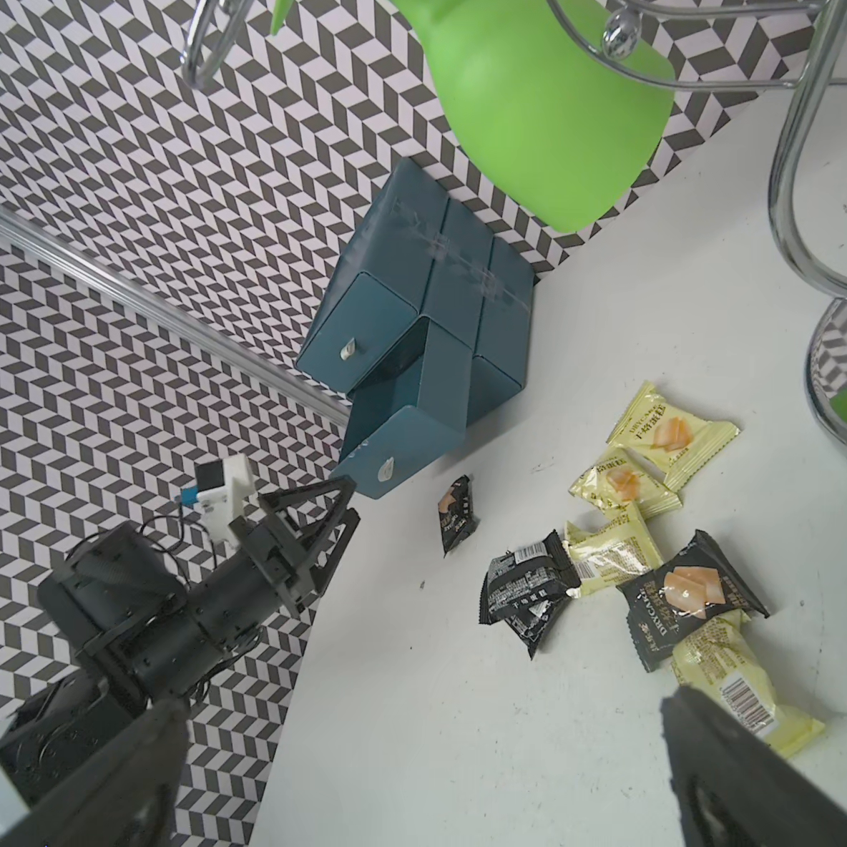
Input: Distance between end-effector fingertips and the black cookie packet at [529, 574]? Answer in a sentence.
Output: The black cookie packet at [529, 574] sits 11.2 inches from the gripper's fingertips.
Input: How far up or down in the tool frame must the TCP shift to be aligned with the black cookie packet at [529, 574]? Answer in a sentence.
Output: In the gripper's own frame, the vertical correction needed to align with the black cookie packet at [529, 574] is 6.2 inches down.
